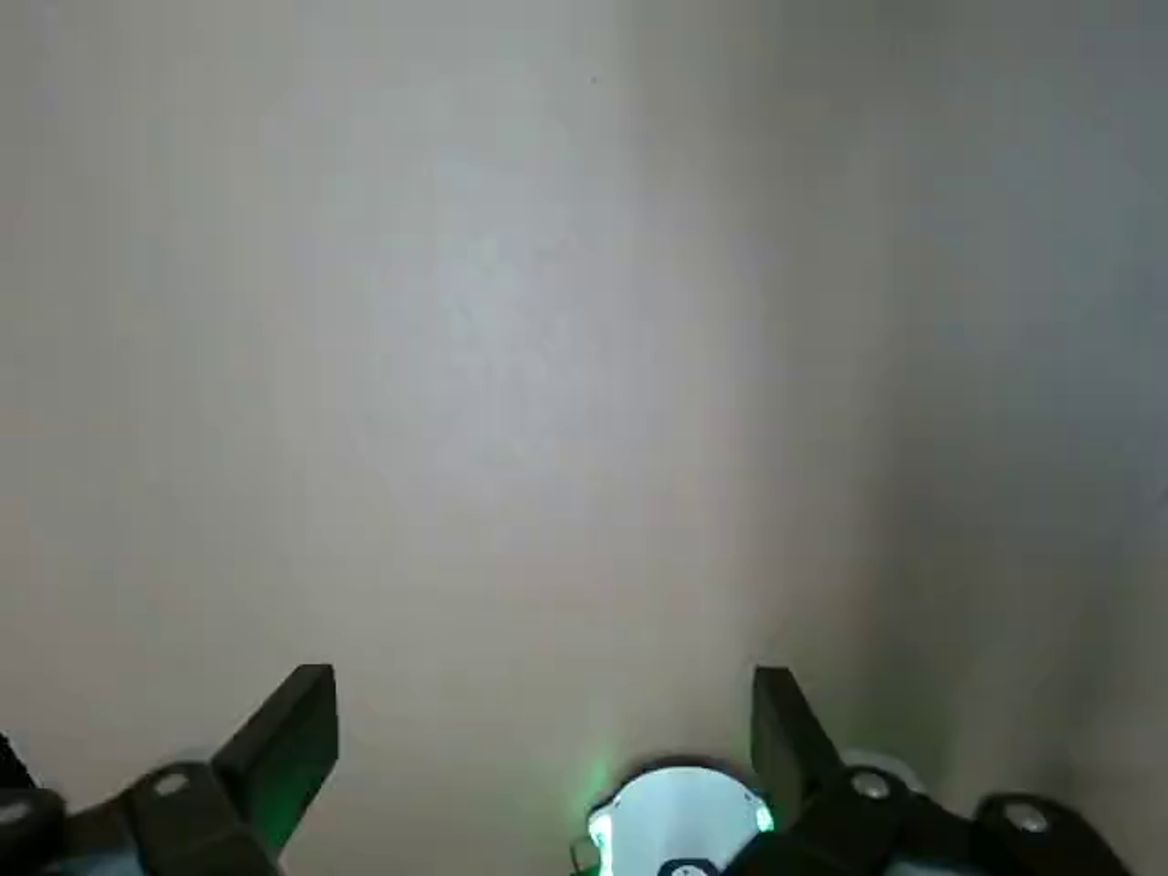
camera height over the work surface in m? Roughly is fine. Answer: 0.48 metres.
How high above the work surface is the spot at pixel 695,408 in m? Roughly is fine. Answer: 0.00 metres.
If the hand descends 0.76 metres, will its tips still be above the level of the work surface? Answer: No.
